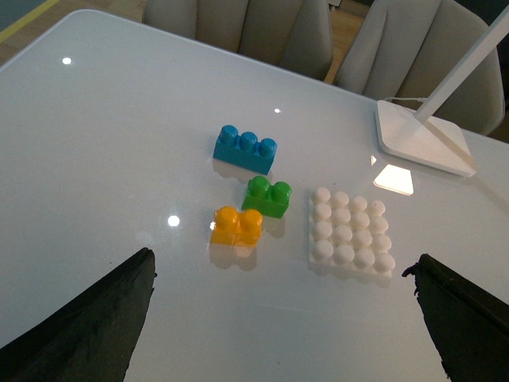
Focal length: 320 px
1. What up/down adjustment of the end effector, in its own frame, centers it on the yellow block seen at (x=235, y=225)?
Down: 165 millimeters.
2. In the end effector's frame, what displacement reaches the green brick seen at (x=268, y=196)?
Right: 13 millimeters, then down: 159 millimeters, then forward: 312 millimeters.
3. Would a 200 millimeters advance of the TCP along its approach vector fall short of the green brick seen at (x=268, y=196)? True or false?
True.
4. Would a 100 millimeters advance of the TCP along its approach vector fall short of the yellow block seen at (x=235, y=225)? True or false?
True.
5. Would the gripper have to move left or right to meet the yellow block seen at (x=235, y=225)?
left
